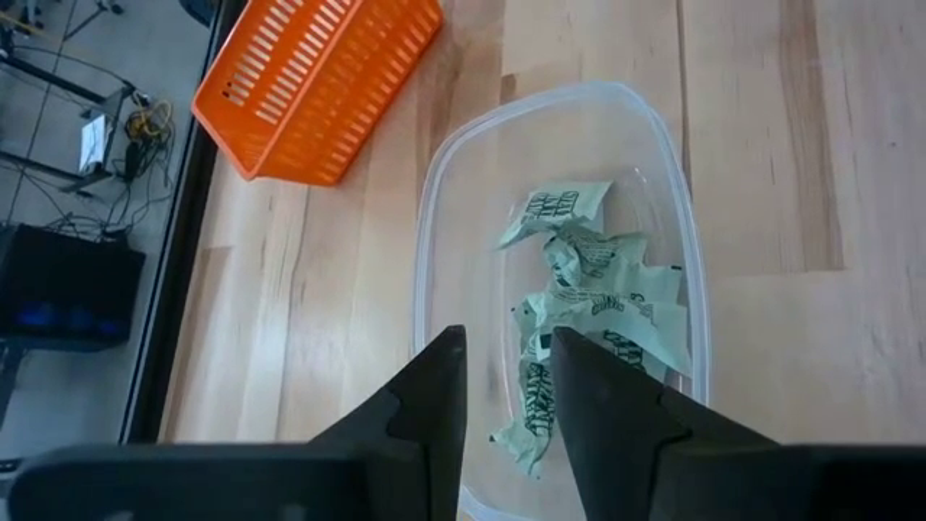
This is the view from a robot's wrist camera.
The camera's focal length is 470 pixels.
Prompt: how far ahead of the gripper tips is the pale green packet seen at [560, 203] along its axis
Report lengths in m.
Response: 0.073

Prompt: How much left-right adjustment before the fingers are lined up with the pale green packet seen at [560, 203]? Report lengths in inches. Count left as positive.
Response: -0.9

